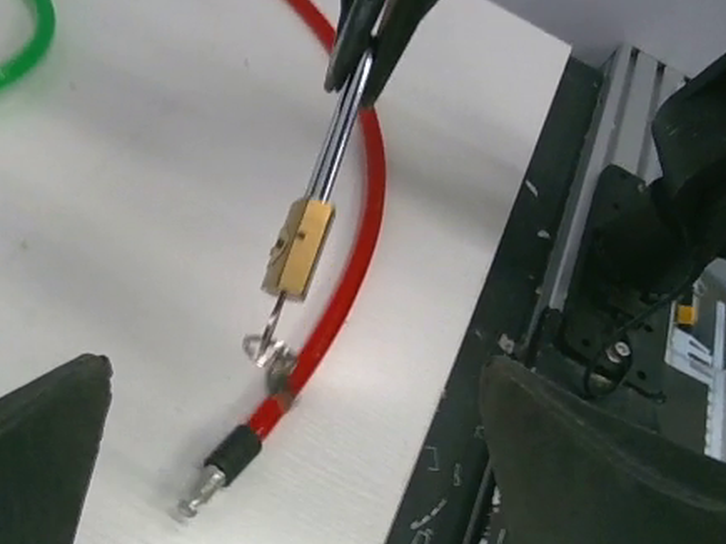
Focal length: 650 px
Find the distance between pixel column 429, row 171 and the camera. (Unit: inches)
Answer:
From the viewpoint of this photo, pixel column 429, row 171 is 18.7 inches away.
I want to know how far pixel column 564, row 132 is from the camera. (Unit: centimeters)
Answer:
The z-distance from the camera to pixel column 564, row 132 is 58.5 centimeters.
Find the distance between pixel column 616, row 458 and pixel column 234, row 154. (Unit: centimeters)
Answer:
distance from pixel column 616, row 458 to pixel column 234, row 154 is roughly 36.3 centimeters
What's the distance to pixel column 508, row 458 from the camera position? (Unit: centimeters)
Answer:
The z-distance from the camera to pixel column 508, row 458 is 13.5 centimeters.
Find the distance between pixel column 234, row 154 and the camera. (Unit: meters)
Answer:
Pixel column 234, row 154 has a depth from the camera of 0.419 meters.
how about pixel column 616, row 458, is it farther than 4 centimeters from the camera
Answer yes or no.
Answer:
yes
